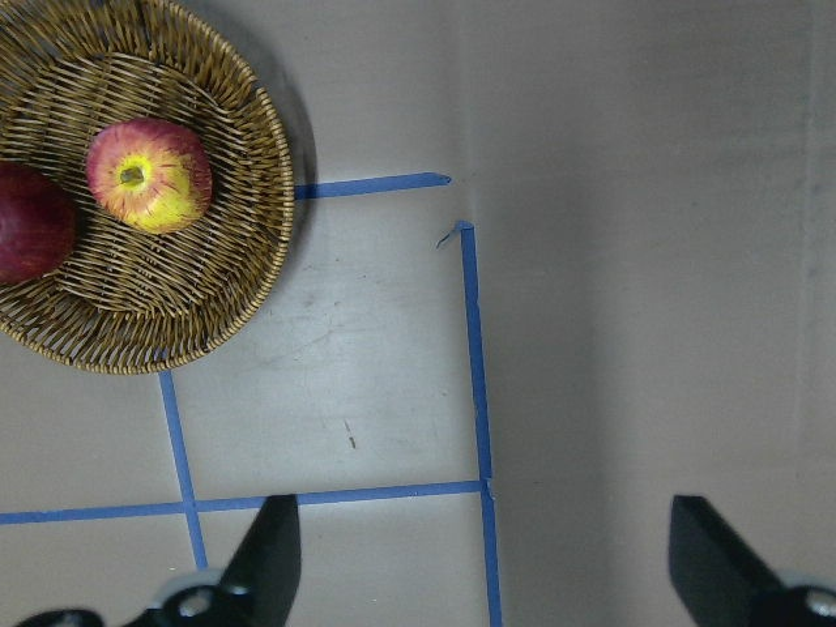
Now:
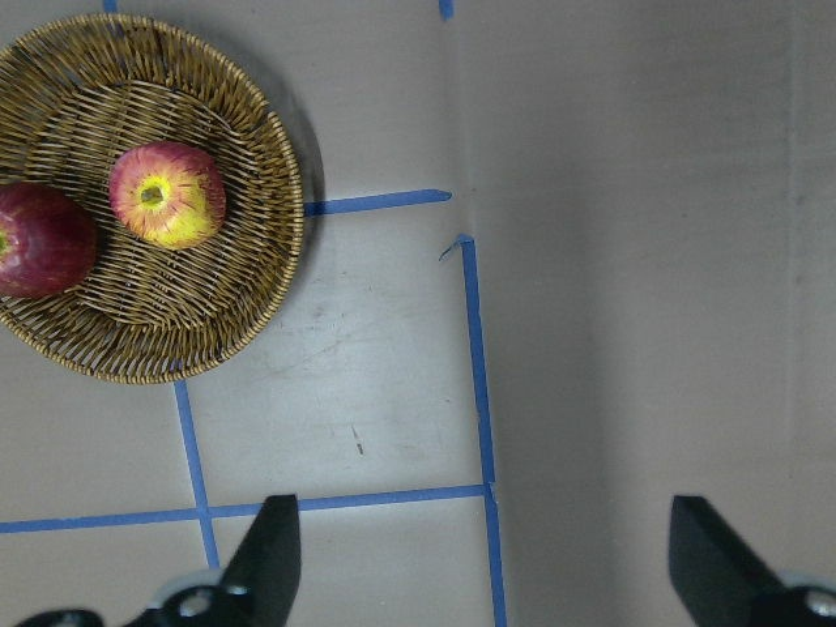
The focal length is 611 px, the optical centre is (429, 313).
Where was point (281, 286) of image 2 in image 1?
[270, 273]
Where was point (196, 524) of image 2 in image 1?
[182, 518]
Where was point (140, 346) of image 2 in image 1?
[122, 335]
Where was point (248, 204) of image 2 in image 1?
[236, 186]
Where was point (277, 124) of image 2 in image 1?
[266, 101]
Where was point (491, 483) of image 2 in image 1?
[488, 480]
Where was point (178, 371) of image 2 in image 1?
[161, 361]
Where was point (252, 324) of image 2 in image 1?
[240, 313]
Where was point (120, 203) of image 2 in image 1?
[98, 183]
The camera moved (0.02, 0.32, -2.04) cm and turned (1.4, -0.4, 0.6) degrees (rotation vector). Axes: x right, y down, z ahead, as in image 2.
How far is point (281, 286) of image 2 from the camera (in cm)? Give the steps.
Match in image 1: (270, 273)
Lens distortion: small
With the camera's turn undone = (270, 273) rotated by (-1.4, 0.4, -0.6) degrees = (274, 290)
Disparity in x = 274 - 281 = -7 px, too small to triangulate
Estimated depth: about 42.7 cm
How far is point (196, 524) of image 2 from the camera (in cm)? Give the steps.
Match in image 1: (182, 518)
Lens distortion: small
With the camera's turn undone = (182, 518) rotated by (-1.4, 0.4, -0.6) degrees = (187, 537)
Disparity in y = 537 - 524 = 13 px
Pixels from centre = 537 - 313 = 224 px
Depth = (focal length * move down - pixels from centre * move ahead) / disparity = (611 * 0.32 - 224 * (-2.04)) / 13 = (195.52 - (-456.96)) / 13 = 652.48 / 13 = 50.2 cm
